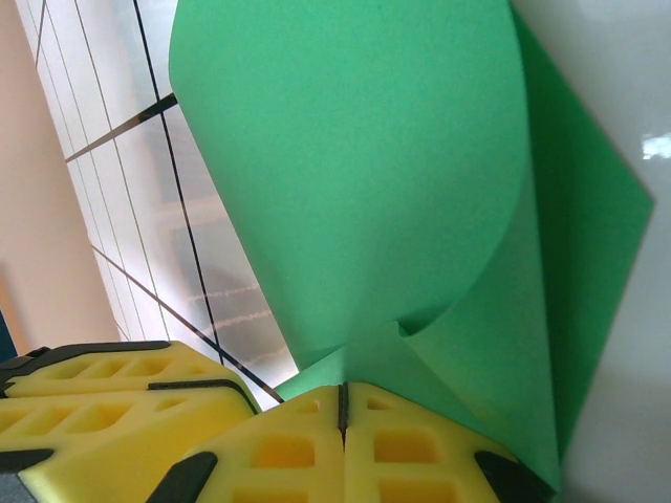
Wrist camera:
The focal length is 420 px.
In camera coordinates, the point at (76,133) has a depth of 34.6 cm.
Comparing how far the point at (123,287) and the point at (37,117) are from the camera, the nearer is the point at (123,287).
The distance between the lens and the point at (390,159) is 6.6 cm.
From where the picture was taken, the point at (173,212) is about 17.5 cm away.
Of the point at (53,285) and the point at (455,265), the more remote from the camera is the point at (53,285).
